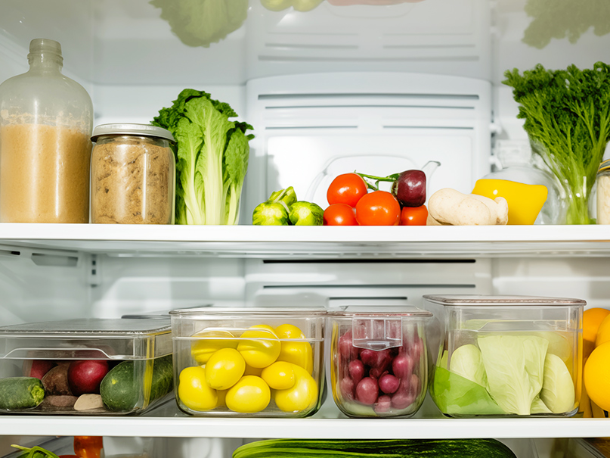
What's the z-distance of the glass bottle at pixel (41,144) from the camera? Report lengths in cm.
approx. 59.7cm
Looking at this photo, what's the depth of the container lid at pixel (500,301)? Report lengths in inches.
approx. 23.5in
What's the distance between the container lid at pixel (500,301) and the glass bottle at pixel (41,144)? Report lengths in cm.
approx. 45.1cm
